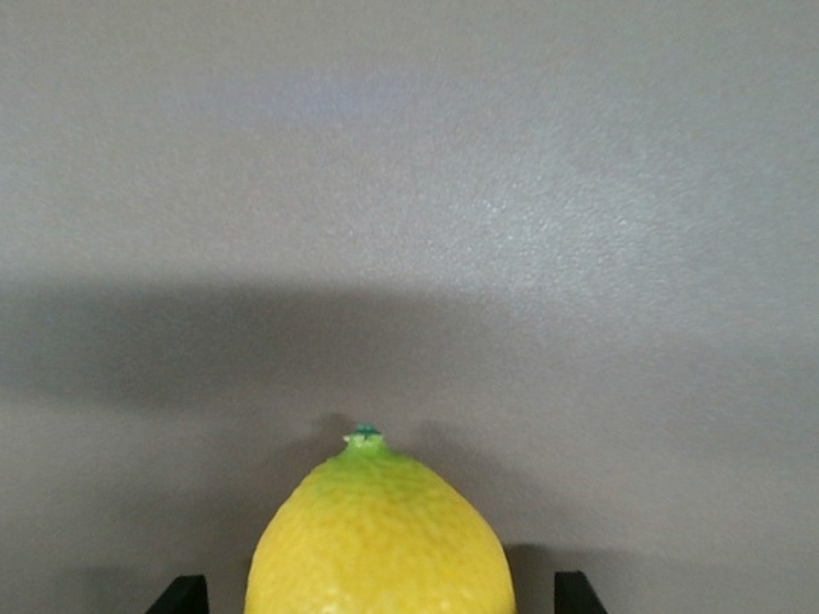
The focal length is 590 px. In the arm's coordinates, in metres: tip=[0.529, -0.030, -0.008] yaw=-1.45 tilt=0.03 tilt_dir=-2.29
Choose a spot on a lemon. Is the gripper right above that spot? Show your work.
Lemon: pixel (383, 593)
Where the gripper would land: (382, 581)
Gap right in the image: about 0.003 m
Gap up in the image: about 0.026 m (measured parallel to the ground, though from here the point appears below the landing spot)
Image right, in the arm's axes = (cos(yaw), sin(yaw)) = (cos(-1.45), sin(-1.45)) = (0.121, -0.993)
Image up, in the arm's axes = (-sin(yaw), cos(yaw)) = (0.993, 0.121)
Move = gap right * image right + gap up * image up = 0.003 * (0.121, -0.993) + 0.026 * (0.993, 0.121) = (0.026, 0.000) m
Target = tip + move = (0.529, -0.030) + (0.026, 0.000) = (0.555, -0.030) m
Distance to move = sqrt(0.026^2 + 0.000^2) = 0.026 m
Lined up (within 0.02 m)? 0.026 >= 0.02, so no
